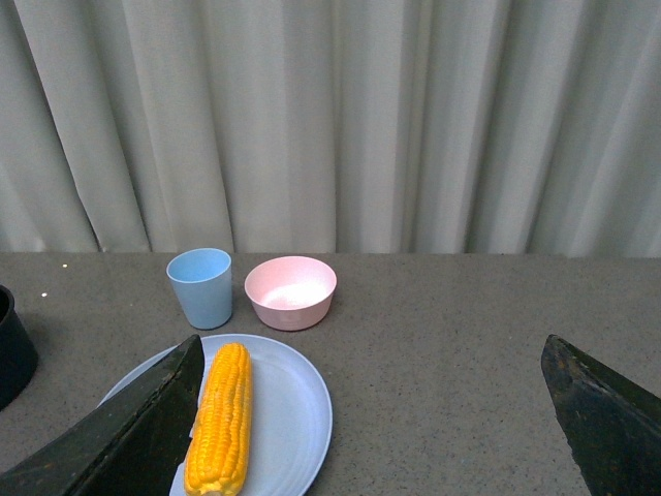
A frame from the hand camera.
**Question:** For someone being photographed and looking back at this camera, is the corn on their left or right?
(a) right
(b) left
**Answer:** a

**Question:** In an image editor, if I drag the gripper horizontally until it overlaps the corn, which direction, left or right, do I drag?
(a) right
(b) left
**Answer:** b

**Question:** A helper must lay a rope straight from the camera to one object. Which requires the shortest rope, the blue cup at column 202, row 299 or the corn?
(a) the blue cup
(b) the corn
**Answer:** b

